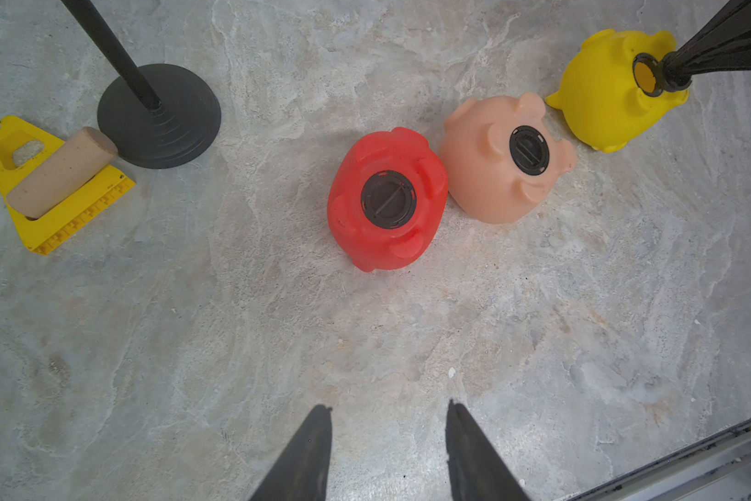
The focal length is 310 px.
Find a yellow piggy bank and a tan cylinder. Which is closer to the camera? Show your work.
Yellow piggy bank: pixel (610, 109), depth ≈ 34.7 cm
Tan cylinder: pixel (87, 153), depth ≈ 26.4 cm
Compare the depths: 26.4 < 34.7
Closer: tan cylinder
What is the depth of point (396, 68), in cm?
38.7
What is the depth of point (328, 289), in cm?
30.3
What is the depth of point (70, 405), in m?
0.250
